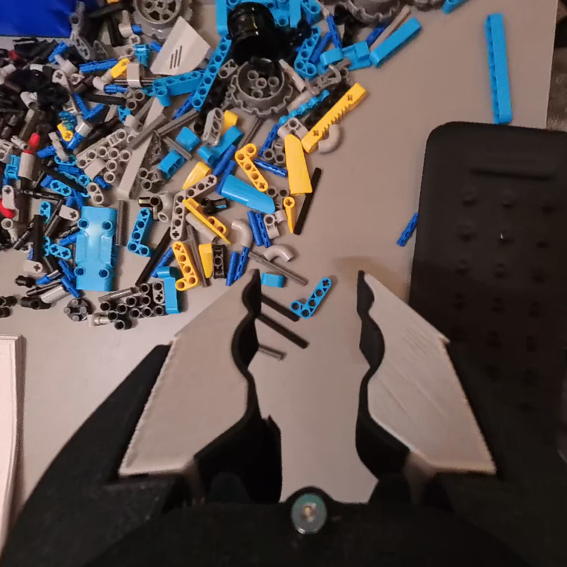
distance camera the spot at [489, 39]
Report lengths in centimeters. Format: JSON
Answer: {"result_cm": 21.3}
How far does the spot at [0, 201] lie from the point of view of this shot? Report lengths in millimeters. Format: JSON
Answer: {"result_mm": 246}
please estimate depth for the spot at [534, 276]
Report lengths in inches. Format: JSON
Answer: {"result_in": 7.2}
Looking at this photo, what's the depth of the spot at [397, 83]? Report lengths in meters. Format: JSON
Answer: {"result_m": 0.222}
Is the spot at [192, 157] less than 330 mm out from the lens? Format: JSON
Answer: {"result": true}
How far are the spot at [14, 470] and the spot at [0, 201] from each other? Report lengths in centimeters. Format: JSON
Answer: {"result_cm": 18.5}
